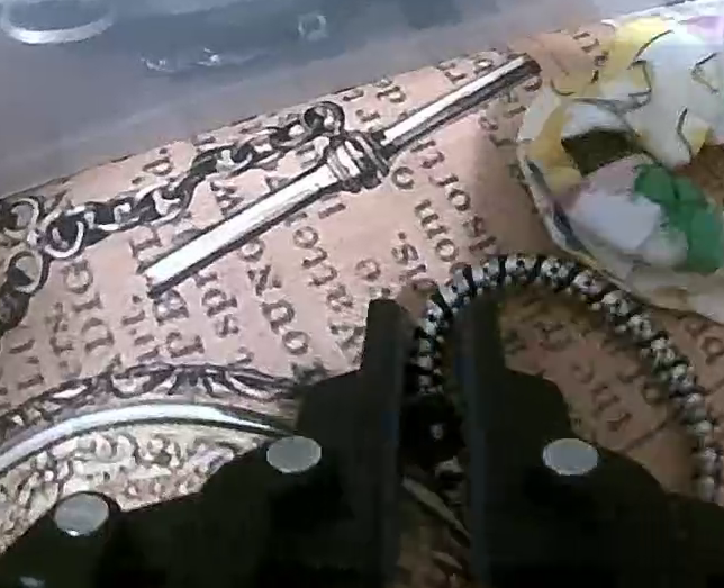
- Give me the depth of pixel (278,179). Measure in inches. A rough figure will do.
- Depth: 6 inches.
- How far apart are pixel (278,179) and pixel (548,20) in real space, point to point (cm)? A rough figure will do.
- Straight line: 8 centimeters.
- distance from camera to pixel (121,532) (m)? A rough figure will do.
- The depth is 0.08 meters.
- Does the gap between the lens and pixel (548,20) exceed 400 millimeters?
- No.
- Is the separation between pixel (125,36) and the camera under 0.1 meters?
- No.
